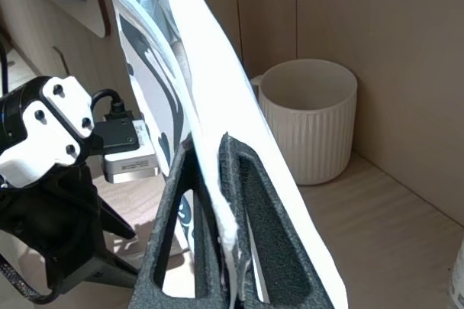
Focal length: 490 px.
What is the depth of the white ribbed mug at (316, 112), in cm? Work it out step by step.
Actual span ≈ 12.0 cm
Edges: (292, 60), (343, 169)
Apparent span = √((343 − 292)² + (169 − 60)²) = 120 px
Depth = focal length × actual span ÷ apparent span = 490 × 12.0 ÷ 120 = 49.0 cm
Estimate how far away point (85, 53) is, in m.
1.510
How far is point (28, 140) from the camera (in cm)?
27.2
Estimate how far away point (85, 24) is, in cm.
129.6
